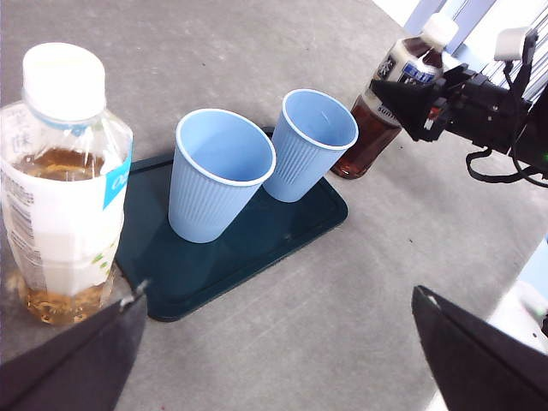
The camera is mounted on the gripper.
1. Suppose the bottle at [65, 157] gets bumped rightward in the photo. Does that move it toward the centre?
yes
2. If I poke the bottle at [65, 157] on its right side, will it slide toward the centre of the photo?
no
